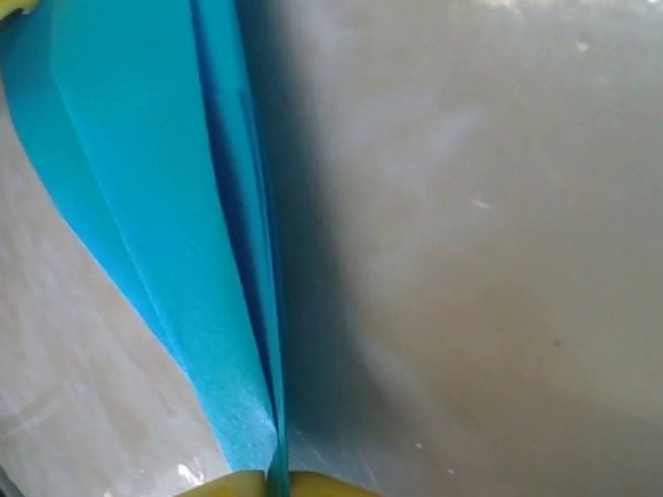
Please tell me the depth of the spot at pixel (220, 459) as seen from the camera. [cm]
13.0 centimetres
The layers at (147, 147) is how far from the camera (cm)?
10.0 centimetres
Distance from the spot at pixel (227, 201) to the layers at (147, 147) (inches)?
0.7 inches
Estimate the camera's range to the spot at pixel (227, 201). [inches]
3.7 inches
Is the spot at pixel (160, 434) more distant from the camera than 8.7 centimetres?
yes
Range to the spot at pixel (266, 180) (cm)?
9.0 centimetres
